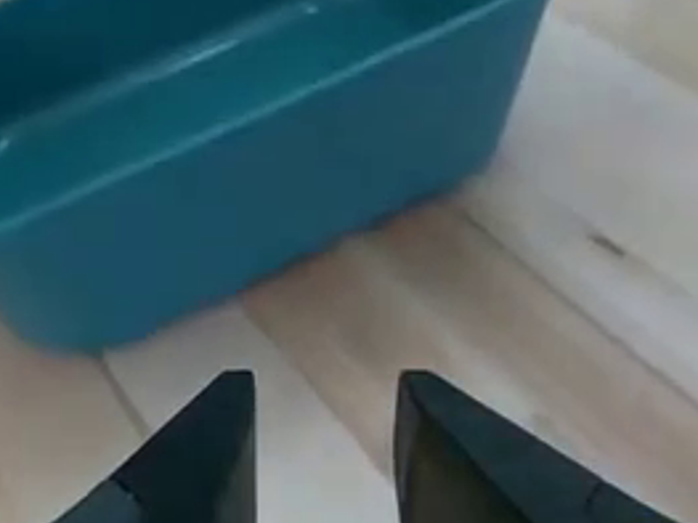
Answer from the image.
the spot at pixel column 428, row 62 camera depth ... 227 mm
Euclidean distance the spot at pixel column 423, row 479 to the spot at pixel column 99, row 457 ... 170 mm
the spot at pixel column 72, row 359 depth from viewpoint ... 259 mm
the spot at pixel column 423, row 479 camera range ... 92 mm
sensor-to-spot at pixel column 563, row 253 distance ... 276 mm
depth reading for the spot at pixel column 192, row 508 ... 68 mm
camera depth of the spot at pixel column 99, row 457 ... 239 mm
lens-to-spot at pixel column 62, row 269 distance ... 211 mm
